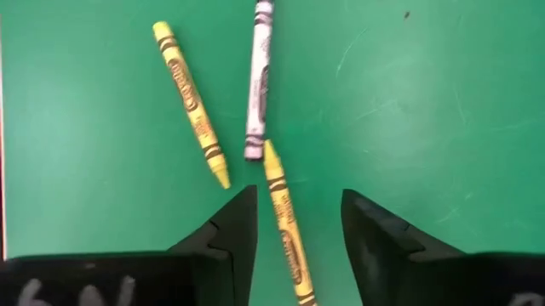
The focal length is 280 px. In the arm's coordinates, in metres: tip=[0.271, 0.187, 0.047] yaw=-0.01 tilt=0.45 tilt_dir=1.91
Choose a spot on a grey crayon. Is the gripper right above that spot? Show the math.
Grey crayon: pixel (258, 81)
Spot straight below the gripper: (306, 193)
Error right in the picture ≈ -0.023 m
Error up in the picture ≈ 0.056 m
Picture right, in the arm's axes = (cos(yaw), sin(yaw)) = (cos(-0.01), sin(-0.01)) = (1.000, -0.010)
Picture up, in the arm's axes = (-sin(yaw), cos(yaw)) = (0.010, 1.000)
Move = error right * picture right + error up * picture up = -0.023 * (1.000, -0.010) + 0.056 * (0.010, 1.000) = (-0.022, 0.056) m
Target = tip + move = (0.271, 0.187) + (-0.022, 0.056) = (0.249, 0.243) m
Distance to move = sqrt((-0.022)^2 + 0.056^2) = 0.060 m
Lined up (within 0.02 m)? 0.060 >= 0.02, so no
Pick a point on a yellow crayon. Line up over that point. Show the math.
Yellow crayon: pixel (285, 218)
Spot straight below the gripper: (306, 193)
Error right in the picture ≈ -0.010 m
Error up in the picture ≈ -0.011 m
Picture right, in the arm's axes = (cos(yaw), sin(yaw)) = (cos(-0.01), sin(-0.01)) = (1.000, -0.010)
Picture up, in the arm's axes = (-sin(yaw), cos(yaw)) = (0.010, 1.000)
Move = error right * picture right + error up * picture up = -0.010 * (1.000, -0.010) + (-0.011) * (0.010, 1.000) = (-0.010, -0.011) m
Target = tip + move = (0.271, 0.187) + (-0.010, -0.011) = (0.261, 0.176) m
Distance to move = sqrt((-0.010)^2 + (-0.011)^2) = 0.015 m
Lined up to begin with (within 0.02 m)? 0.015 < 0.02, so yes
